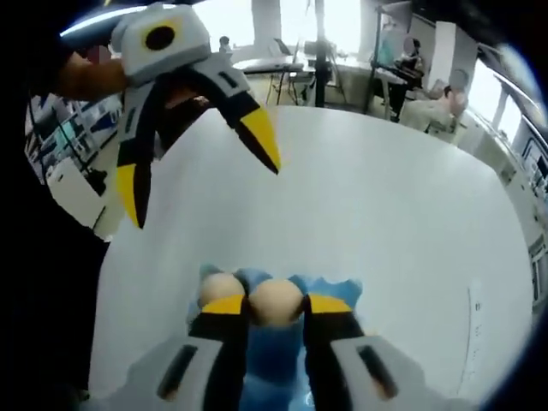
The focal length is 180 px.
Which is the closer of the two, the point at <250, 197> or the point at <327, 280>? the point at <327, 280>
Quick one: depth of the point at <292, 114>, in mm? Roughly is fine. 356 mm
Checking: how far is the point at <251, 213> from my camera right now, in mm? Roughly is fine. 227 mm
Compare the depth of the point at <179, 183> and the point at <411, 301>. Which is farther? the point at <179, 183>
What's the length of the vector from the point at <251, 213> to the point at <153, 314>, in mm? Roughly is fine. 185 mm
